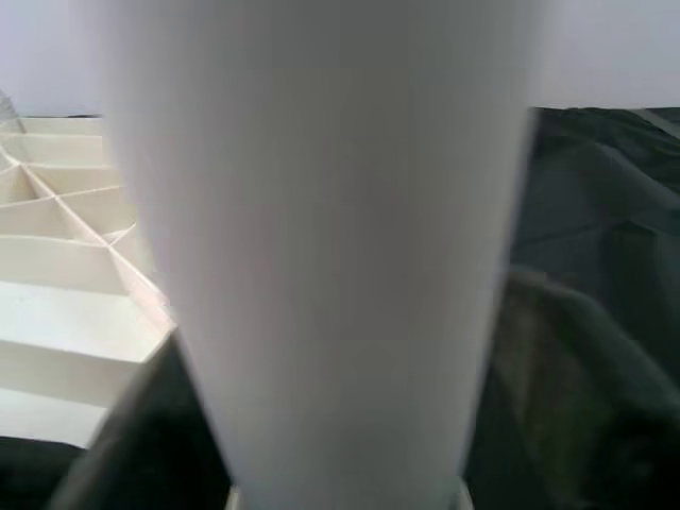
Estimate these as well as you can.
Range to pixel 147,387? A rough figure will do. Don't use digits.

Six centimetres.

Has pixel 459,223 got more than 10 centimetres of space between it and the camera? Answer yes or no.

No.

Compute the depth of pixel 185,213 in camera coordinates. A rough figure will do. Don't use digits.

Five centimetres.

Estimate how far from the lens pixel 413,183 is. A rough figure will do. Don't use digits.

Five centimetres.

